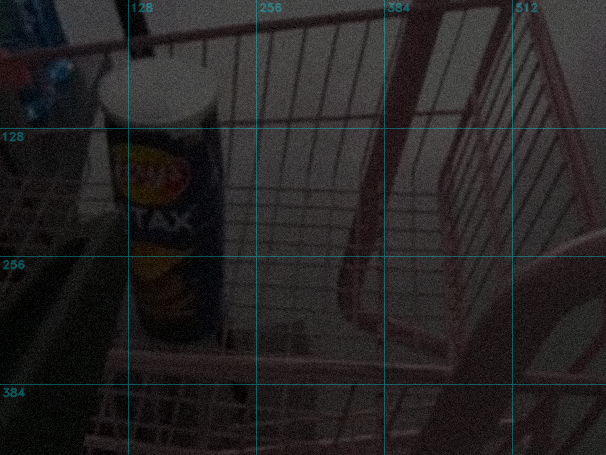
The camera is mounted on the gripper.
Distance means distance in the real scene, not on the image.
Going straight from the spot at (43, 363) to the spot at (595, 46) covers 209.6 centimeters.
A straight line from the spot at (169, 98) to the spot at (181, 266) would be 12.1 centimeters long.
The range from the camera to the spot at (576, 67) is 190.9 centimeters.
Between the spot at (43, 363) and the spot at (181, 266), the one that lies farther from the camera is the spot at (181, 266).
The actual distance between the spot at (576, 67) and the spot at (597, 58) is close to 7.8 centimeters.
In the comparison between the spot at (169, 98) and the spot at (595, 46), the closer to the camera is the spot at (169, 98).
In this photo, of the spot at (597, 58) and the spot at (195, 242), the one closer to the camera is the spot at (195, 242).
